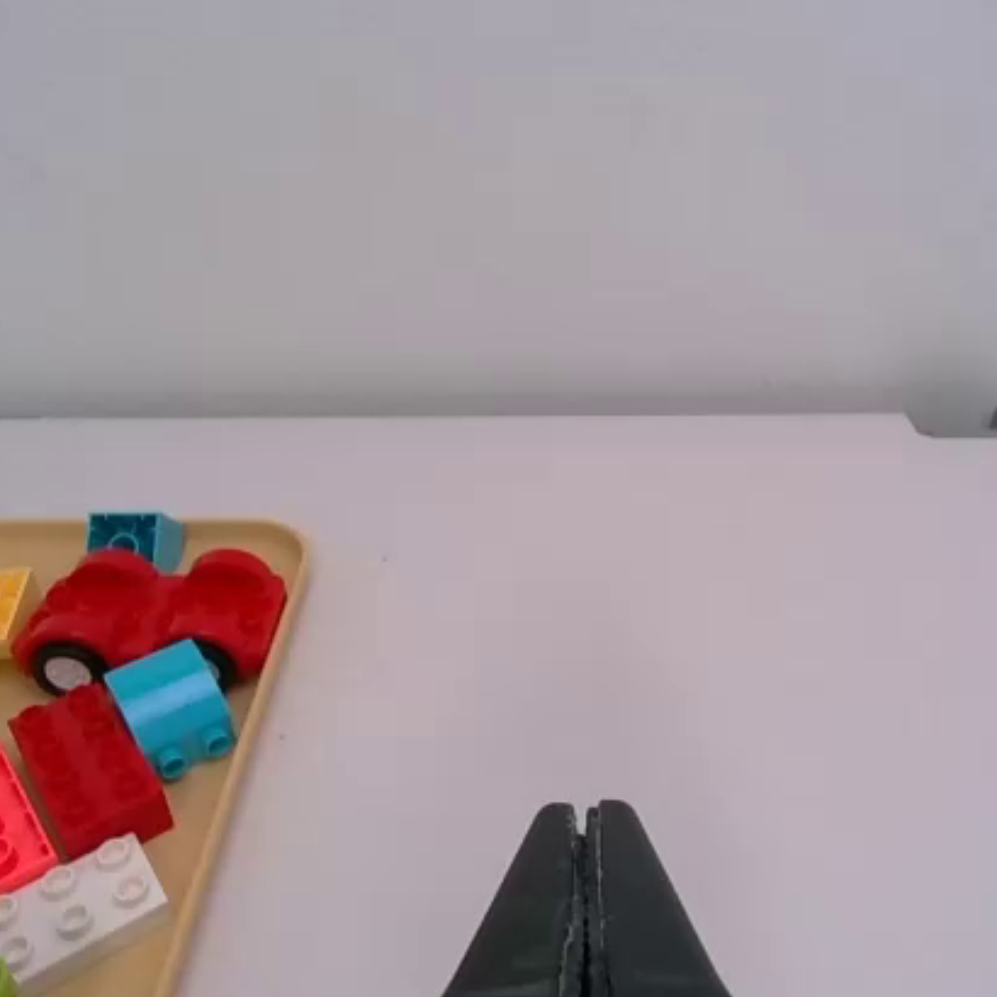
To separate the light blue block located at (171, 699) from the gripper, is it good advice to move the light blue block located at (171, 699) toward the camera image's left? yes
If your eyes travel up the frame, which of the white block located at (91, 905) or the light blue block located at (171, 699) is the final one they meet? the light blue block
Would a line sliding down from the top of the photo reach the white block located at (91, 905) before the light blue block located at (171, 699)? no
